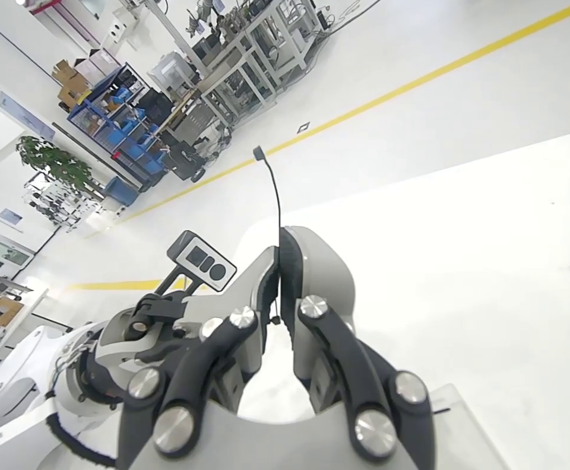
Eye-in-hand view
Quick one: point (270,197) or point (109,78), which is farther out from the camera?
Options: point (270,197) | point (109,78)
point (109,78)
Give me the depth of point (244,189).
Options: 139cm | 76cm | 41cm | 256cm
256cm
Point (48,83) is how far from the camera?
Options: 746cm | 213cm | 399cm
399cm
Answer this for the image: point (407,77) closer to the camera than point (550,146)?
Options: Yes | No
No
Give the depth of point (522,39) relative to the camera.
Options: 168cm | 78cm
168cm
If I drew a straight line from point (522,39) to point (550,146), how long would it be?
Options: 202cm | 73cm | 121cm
202cm
